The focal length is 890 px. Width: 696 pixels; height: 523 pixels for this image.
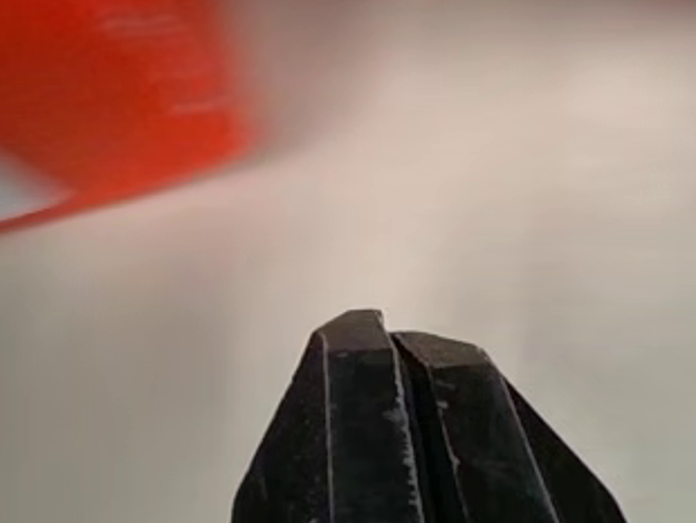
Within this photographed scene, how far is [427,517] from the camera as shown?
0.06 metres

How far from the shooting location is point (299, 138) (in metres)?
0.17

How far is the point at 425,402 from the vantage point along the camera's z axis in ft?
0.25

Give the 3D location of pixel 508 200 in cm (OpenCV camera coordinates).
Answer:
(2.8, -1.1, 15.9)

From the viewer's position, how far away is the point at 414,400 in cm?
7.7

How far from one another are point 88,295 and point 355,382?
98 millimetres

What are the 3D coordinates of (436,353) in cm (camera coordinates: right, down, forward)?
(0.8, 0.8, 8.1)

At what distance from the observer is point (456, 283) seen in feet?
0.51

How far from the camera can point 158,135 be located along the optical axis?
0.516 feet

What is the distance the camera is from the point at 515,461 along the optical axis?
0.07 metres

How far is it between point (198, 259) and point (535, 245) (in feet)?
0.20

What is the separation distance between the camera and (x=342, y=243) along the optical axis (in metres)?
0.16

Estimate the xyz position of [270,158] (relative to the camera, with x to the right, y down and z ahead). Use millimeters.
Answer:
(-14, -19, 166)

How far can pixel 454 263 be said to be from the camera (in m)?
0.16

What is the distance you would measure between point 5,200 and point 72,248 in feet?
0.05

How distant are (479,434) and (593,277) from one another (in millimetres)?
88
